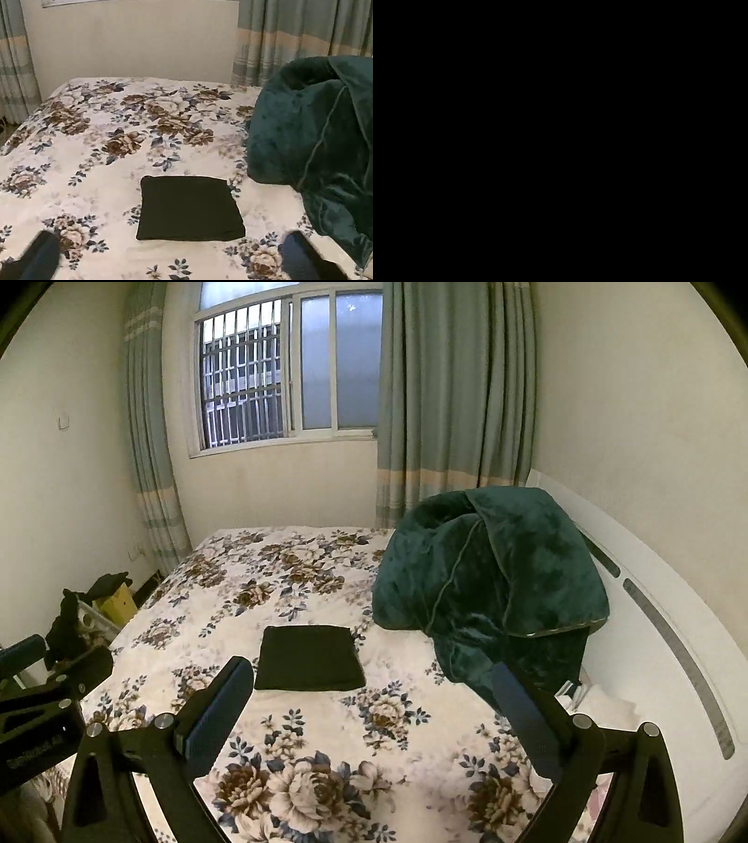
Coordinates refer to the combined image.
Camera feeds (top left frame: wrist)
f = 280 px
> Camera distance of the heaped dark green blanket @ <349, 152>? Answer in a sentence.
The heaped dark green blanket @ <349, 152> appears at a camera distance of 816 millimetres.
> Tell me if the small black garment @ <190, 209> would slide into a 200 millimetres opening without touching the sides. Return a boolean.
false
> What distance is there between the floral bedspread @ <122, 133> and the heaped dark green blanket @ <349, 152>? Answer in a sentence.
The Euclidean distance from the floral bedspread @ <122, 133> to the heaped dark green blanket @ <349, 152> measures 894 millimetres.
